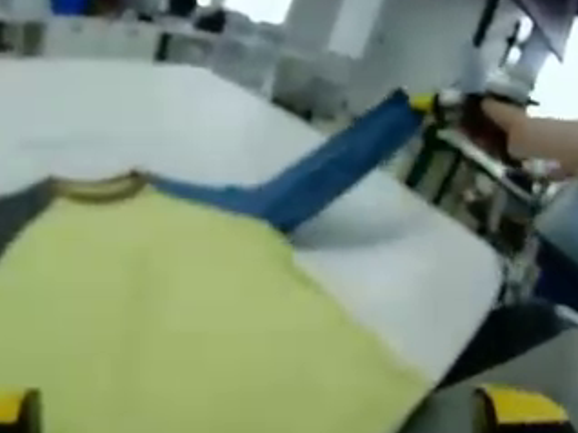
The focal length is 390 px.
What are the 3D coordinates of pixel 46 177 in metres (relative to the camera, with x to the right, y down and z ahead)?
(-0.297, -0.051, 0.407)

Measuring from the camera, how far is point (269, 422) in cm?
25.7

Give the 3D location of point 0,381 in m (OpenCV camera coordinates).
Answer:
(-0.195, 0.112, 0.192)

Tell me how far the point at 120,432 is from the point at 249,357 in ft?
0.423

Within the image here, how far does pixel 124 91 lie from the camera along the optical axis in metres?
0.815

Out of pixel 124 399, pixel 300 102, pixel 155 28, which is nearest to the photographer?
pixel 124 399

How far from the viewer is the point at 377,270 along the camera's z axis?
0.509m

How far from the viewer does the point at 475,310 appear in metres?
0.507

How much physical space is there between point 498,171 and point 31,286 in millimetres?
902

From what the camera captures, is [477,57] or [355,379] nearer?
[355,379]

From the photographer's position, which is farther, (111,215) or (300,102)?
(300,102)

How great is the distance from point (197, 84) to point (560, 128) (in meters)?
0.953

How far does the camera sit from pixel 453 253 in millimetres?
648

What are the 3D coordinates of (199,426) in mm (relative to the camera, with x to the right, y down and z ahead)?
(-60, 145, 234)

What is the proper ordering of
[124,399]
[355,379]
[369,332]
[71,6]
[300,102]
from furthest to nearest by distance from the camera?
[300,102] > [71,6] > [369,332] > [355,379] > [124,399]

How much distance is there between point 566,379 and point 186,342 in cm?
31.1

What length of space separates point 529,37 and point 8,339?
5.937 ft

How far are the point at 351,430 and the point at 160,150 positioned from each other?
502 millimetres

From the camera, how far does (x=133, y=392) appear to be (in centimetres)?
23.6

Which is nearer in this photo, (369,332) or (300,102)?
(369,332)

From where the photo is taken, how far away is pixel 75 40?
1.960 meters

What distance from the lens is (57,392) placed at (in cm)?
20.8

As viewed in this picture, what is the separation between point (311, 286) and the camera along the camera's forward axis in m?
0.420
